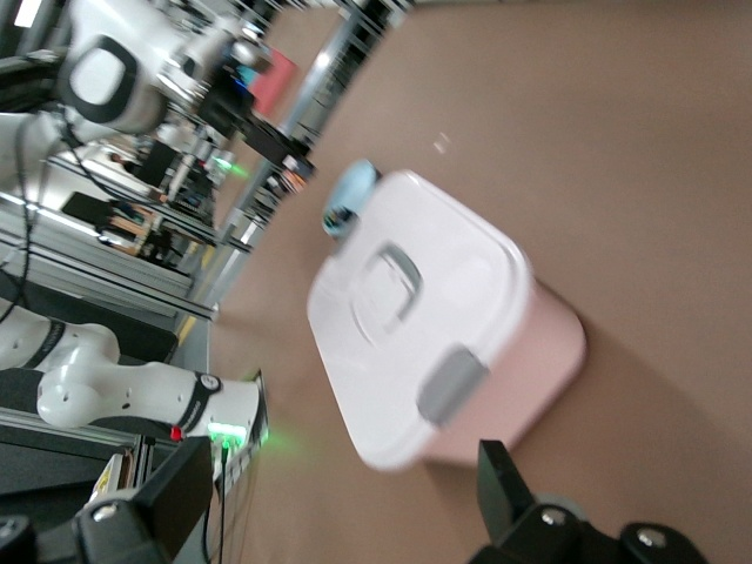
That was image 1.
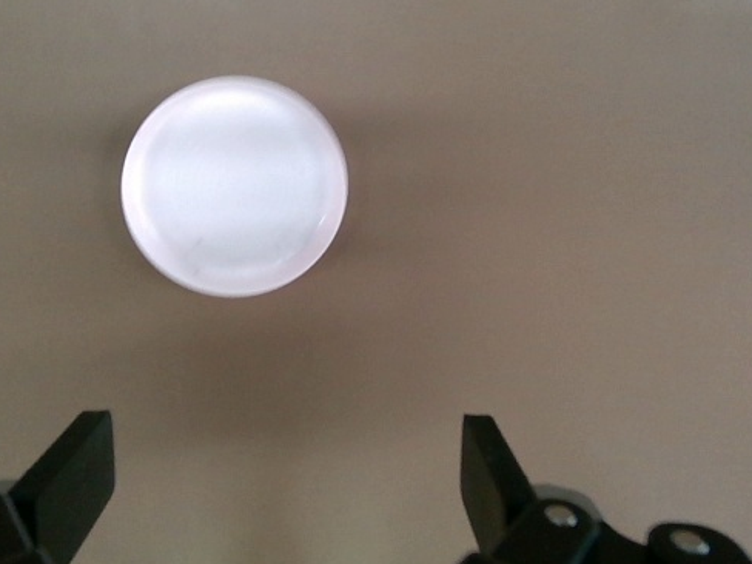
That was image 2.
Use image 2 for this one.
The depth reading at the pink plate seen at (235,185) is 50.6 cm.
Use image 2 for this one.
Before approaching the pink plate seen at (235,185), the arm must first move 6.8 cm left and 4.2 cm up.
